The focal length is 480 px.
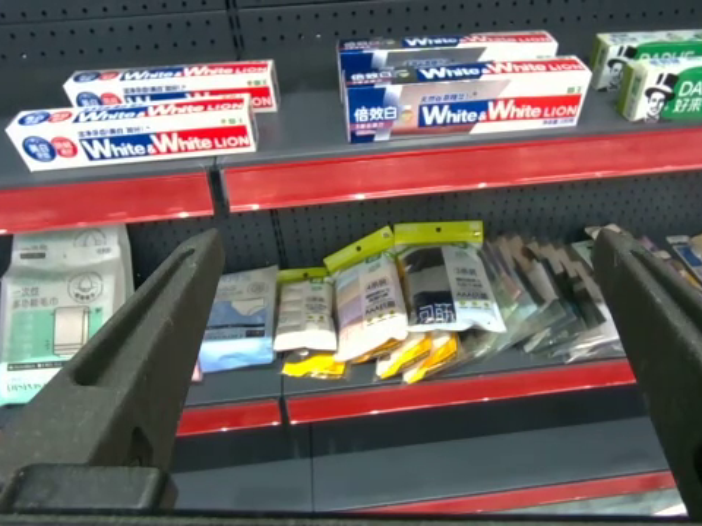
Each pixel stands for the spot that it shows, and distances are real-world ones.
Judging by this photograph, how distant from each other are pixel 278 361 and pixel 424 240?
1.042ft

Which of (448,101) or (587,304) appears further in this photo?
(587,304)

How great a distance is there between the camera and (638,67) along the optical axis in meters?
0.45

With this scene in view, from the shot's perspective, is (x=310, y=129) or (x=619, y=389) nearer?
(x=310, y=129)

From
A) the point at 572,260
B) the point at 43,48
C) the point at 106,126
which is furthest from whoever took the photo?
the point at 572,260

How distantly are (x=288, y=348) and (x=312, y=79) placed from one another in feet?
1.34

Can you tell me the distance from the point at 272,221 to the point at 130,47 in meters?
0.33

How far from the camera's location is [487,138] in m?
0.47

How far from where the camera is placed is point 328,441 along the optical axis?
1073mm

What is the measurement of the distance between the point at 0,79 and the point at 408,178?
0.60 metres

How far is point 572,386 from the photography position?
0.73m

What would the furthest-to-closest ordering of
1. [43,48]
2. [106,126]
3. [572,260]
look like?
[572,260] → [43,48] → [106,126]

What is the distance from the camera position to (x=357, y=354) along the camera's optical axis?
0.75 metres

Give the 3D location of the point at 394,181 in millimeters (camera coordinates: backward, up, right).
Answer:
(-464, 77, 40)

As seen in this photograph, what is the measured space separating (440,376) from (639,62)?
479 millimetres

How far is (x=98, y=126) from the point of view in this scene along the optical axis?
44.4cm

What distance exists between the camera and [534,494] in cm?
95.5

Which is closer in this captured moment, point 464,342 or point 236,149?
point 236,149

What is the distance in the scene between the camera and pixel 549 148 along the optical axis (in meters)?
0.46

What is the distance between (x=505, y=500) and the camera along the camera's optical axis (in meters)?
0.95

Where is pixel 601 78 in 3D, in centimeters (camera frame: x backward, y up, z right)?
(-52.3, 20.2, 27.2)

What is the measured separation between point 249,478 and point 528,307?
0.69 metres

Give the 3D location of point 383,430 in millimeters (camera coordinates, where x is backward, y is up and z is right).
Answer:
(-1075, -371, 70)
